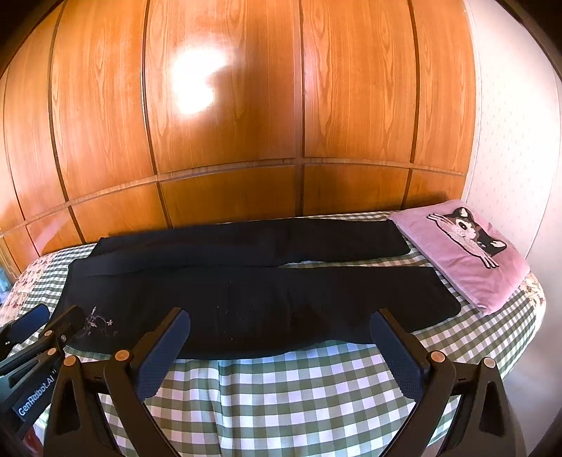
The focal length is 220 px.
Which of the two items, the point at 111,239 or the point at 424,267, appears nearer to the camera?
the point at 424,267

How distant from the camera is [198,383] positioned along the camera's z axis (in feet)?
0.705

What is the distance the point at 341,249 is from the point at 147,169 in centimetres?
52.6

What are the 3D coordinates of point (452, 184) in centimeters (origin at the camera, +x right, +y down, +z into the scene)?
(69.7, -24.1, 63.6)

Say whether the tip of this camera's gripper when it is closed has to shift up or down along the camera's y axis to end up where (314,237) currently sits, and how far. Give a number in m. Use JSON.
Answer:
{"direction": "up", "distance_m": 0.051}

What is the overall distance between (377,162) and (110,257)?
757 mm

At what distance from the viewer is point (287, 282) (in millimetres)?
356

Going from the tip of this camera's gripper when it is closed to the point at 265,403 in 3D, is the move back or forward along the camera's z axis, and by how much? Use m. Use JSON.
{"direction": "forward", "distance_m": 0.071}

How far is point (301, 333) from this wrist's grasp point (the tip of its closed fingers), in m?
0.168

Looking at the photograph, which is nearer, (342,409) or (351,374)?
(342,409)

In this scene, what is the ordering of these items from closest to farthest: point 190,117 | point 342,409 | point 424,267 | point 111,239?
point 342,409 < point 424,267 < point 190,117 < point 111,239

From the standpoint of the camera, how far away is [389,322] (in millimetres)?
87

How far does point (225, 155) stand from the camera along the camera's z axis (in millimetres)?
501

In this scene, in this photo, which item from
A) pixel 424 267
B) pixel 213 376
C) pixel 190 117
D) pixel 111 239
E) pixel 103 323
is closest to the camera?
pixel 213 376

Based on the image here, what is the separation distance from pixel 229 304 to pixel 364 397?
0.236 m

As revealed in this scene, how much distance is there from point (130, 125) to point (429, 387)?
0.661 metres

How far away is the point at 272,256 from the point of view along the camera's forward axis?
40.8 cm

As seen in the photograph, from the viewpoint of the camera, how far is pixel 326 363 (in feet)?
0.794

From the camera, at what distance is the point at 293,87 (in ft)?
1.392

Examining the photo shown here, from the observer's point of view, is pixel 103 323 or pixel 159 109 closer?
pixel 103 323

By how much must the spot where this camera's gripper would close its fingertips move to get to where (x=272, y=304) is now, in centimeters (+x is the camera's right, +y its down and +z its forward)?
(-1.2, 5.6, 19.0)

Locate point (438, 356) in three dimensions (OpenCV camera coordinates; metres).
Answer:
(0.062, 0.044, 0.059)

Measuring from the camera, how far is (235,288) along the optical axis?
1.141 feet

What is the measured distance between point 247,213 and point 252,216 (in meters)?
0.017

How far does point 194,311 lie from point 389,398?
30.4cm

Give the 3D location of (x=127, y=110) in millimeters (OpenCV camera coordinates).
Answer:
(-390, -344, 370)

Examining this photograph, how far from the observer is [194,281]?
1.184ft
